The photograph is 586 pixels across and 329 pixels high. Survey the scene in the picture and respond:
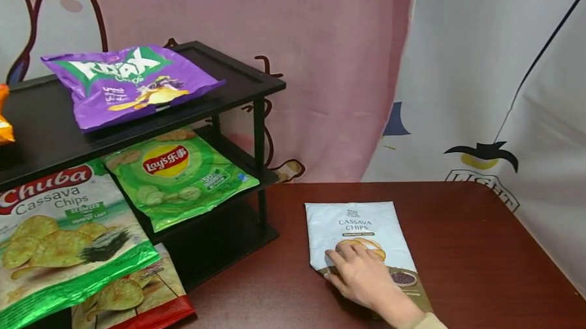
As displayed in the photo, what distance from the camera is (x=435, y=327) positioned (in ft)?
1.32

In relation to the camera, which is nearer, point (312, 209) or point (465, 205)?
point (312, 209)

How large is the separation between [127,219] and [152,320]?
0.19m

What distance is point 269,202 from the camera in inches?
28.57

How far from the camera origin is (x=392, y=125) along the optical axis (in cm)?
66.2

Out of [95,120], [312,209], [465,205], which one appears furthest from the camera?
[465,205]

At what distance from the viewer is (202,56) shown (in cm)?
46.5

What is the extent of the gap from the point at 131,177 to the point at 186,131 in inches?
5.85

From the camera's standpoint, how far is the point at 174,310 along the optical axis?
46.6 cm

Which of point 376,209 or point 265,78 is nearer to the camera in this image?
point 265,78

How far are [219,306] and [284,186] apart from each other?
36.5 centimetres

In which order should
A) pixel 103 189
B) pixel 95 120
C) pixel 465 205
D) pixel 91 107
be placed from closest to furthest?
pixel 95 120 < pixel 91 107 < pixel 103 189 < pixel 465 205

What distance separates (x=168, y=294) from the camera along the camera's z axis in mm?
481

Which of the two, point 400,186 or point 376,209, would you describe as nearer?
point 376,209

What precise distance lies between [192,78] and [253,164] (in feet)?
0.71

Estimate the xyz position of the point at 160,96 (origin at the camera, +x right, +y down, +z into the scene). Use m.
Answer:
(-0.146, -0.084, 0.330)

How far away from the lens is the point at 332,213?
672 millimetres

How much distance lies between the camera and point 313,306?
0.52m

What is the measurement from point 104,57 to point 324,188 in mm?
562

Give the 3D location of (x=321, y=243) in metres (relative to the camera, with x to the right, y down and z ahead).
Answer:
(0.056, 0.173, 0.609)

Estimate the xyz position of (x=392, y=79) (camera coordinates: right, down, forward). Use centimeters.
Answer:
(17.2, -16.4, 57.5)

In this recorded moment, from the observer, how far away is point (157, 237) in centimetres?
40.0

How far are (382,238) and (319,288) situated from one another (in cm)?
17.0
